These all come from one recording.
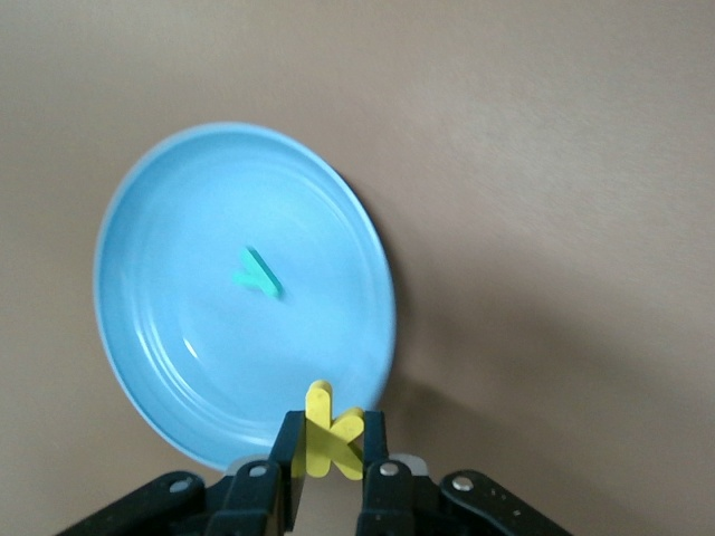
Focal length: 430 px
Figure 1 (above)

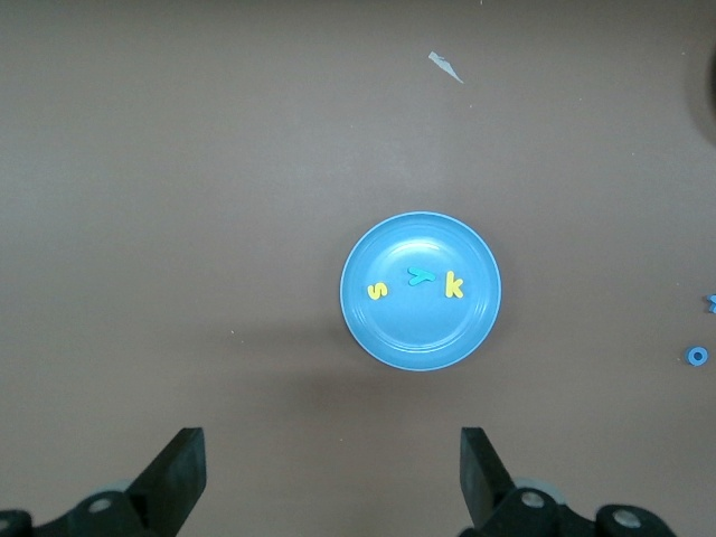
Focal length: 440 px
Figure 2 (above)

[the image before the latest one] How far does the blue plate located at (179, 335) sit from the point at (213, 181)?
~0.102 metres
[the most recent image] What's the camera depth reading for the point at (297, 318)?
~0.560 metres
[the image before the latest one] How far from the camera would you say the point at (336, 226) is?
~0.232 metres
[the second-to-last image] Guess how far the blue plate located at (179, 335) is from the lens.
~0.278 metres
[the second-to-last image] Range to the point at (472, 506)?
~0.100 metres
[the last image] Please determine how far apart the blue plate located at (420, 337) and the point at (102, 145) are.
~0.469 metres
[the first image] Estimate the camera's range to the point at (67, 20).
~0.291 metres
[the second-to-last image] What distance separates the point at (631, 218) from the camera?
~0.196 metres
